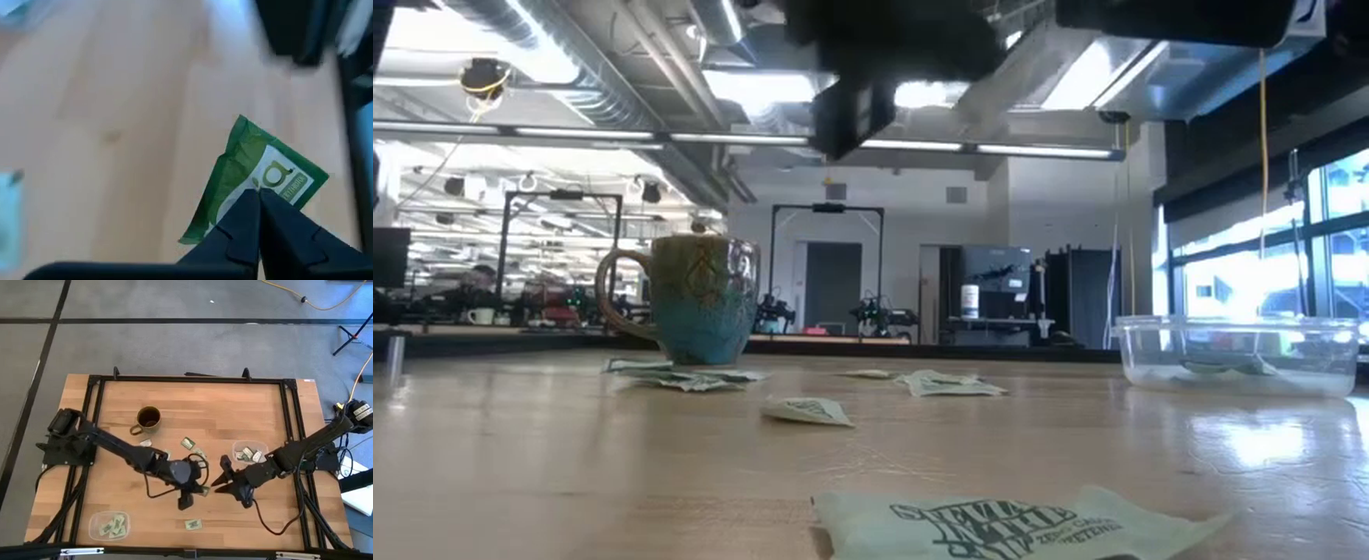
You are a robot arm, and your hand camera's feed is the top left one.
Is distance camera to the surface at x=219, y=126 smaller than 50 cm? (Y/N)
Y
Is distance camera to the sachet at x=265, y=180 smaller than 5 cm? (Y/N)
N
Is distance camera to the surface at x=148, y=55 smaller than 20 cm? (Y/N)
N
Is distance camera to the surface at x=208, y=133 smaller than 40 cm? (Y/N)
Y
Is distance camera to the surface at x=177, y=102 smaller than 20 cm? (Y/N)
N
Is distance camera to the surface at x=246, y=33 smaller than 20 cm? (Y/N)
N
